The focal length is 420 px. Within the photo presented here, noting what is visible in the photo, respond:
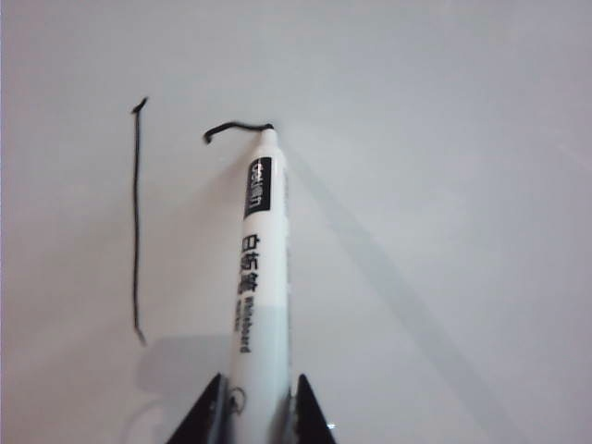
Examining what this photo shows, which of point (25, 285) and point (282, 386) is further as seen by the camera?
point (25, 285)

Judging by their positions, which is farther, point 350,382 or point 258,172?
point 350,382

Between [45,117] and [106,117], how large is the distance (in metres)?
0.032

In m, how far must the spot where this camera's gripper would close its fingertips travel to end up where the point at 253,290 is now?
0.028

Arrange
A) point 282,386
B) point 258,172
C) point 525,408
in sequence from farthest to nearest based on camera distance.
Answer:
1. point 525,408
2. point 258,172
3. point 282,386

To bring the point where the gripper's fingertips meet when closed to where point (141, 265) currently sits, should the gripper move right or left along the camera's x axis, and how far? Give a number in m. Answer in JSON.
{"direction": "left", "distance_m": 0.074}

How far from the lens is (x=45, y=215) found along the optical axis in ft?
0.717

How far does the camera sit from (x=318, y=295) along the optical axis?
20.4cm

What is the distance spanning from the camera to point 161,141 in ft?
0.619

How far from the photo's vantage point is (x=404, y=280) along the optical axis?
19.1 centimetres

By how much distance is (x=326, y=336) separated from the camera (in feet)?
0.698

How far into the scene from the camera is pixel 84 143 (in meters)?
0.197

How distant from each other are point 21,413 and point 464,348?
28.5 cm

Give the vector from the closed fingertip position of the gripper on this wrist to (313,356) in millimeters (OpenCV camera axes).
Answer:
(15, 34, 124)

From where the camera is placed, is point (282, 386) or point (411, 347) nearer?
point (282, 386)

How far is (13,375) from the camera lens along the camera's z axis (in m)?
0.273

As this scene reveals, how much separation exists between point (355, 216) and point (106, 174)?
119 millimetres

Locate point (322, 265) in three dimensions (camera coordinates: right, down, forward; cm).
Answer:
(1.0, 2.1, 19.7)

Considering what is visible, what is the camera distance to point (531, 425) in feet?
0.688

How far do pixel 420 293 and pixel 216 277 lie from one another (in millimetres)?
99

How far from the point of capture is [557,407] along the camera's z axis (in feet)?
0.664

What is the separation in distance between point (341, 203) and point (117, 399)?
19.5 centimetres

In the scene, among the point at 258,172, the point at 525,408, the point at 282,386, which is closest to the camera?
the point at 282,386

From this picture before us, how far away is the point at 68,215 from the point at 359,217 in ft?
0.483

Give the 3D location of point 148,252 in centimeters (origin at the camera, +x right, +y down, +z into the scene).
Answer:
(-7.8, 1.6, 21.4)

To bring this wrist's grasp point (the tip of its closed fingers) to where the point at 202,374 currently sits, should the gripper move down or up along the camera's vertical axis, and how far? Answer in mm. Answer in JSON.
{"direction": "down", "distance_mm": 51}

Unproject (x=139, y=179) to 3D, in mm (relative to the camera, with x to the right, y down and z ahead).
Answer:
(-76, -19, 199)
